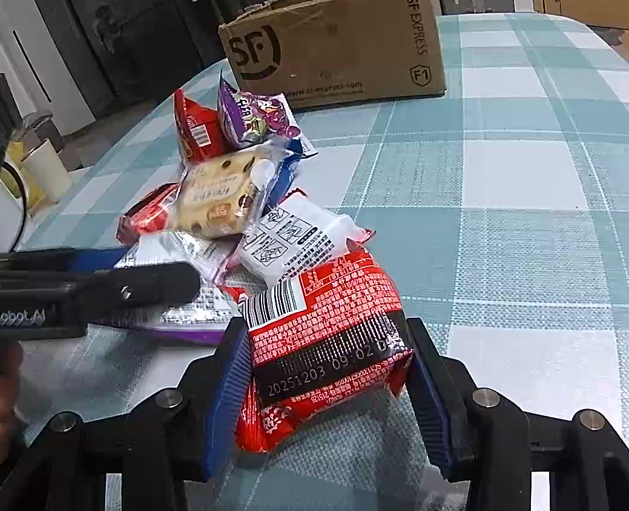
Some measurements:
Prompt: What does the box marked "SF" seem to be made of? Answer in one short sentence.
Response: It seems to be made of brown cardboard.

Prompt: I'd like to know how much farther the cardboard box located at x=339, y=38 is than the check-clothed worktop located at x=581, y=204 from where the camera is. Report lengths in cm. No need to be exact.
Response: 11 cm

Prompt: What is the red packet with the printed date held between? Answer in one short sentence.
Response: It is held between the two black and blue gripper jaws.

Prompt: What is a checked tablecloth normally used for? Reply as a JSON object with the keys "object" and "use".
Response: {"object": "checked tablecloth", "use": "covering and protecting a table"}

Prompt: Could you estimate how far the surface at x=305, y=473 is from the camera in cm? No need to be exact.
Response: 13 cm

